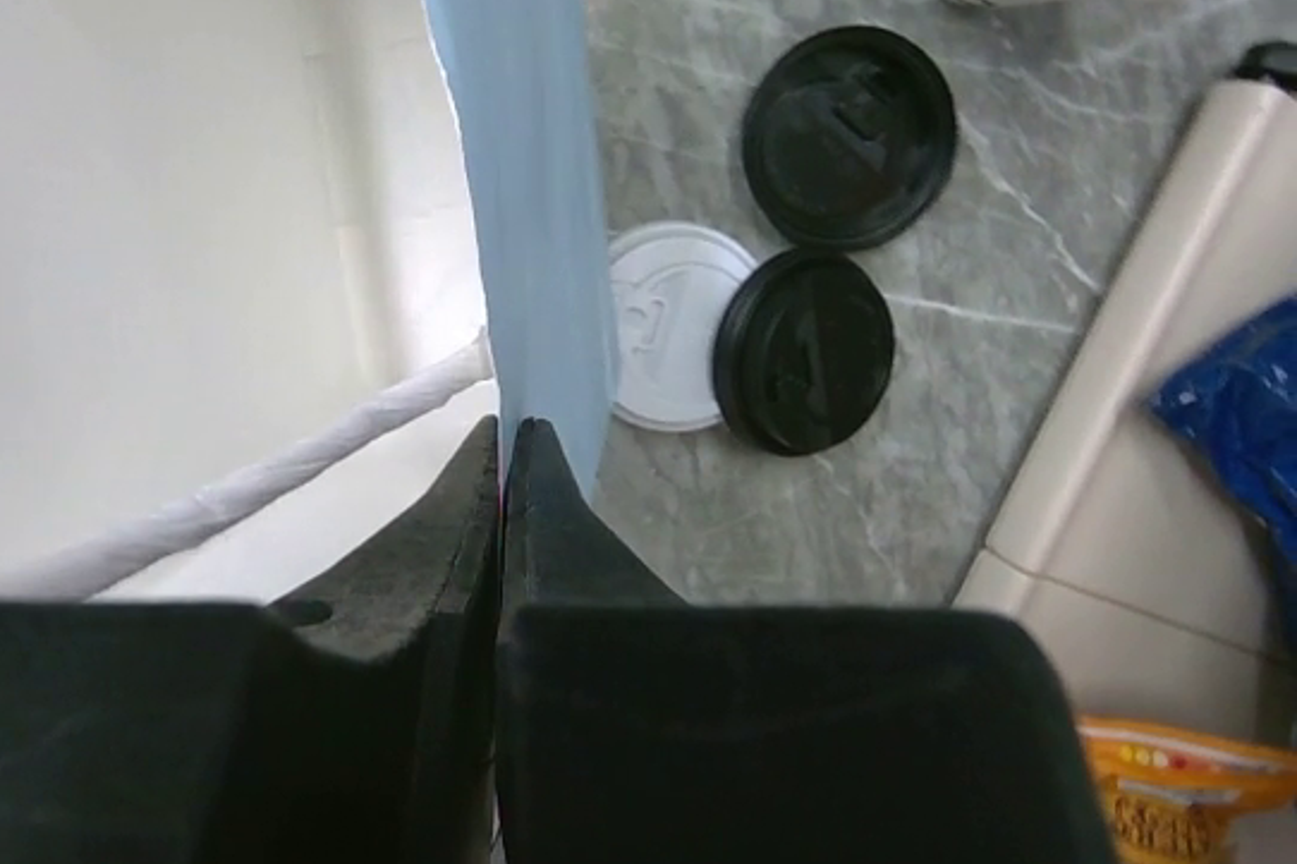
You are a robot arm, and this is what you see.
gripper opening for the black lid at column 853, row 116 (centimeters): 9
